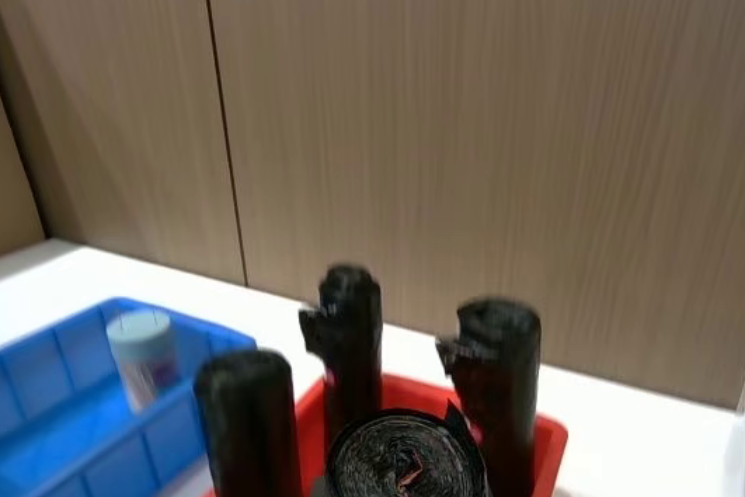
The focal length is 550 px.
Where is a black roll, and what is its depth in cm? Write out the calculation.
Position in the image: (243, 388)
Endpoints: (212, 480), (298, 464)
Apparent span = √((298 − 212)² + (480 − 464)²) = 87 px
Physical span ≈ 4.2 cm
Depth = focal length × physical span / apparent span = 550 × 4.2 / 87 = 26.6 cm
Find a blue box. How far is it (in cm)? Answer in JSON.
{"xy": [28, 452], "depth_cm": 43.9}
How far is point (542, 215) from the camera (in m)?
0.492
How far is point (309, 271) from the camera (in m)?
0.648
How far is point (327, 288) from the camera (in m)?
0.354
